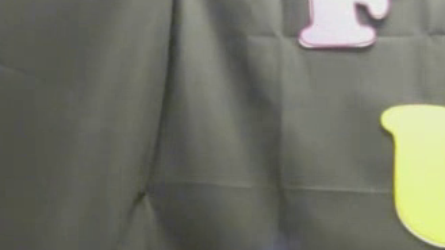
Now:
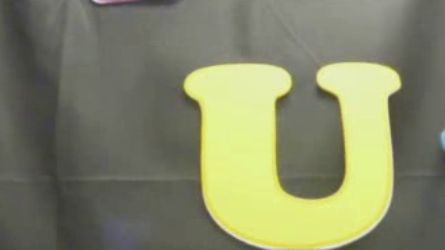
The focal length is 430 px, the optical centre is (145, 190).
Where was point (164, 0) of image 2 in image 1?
[359, 49]
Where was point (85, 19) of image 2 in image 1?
[297, 59]
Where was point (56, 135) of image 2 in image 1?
[282, 152]
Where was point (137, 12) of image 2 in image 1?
[338, 57]
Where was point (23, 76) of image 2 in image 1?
[250, 102]
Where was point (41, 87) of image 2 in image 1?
[267, 112]
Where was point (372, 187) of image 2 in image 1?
out of view
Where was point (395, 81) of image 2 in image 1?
out of view
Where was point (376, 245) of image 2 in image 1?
out of view
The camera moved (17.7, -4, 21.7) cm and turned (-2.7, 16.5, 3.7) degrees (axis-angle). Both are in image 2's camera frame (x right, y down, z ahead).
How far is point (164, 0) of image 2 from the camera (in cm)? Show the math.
Match in image 1: (359, 49)
Lens distortion: too large to triangulate
Depth by eye ~ 72.8 cm
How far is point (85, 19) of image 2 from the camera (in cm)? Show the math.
Match in image 1: (297, 59)
Lens distortion: too large to triangulate
Depth by eye ~ 76.0 cm
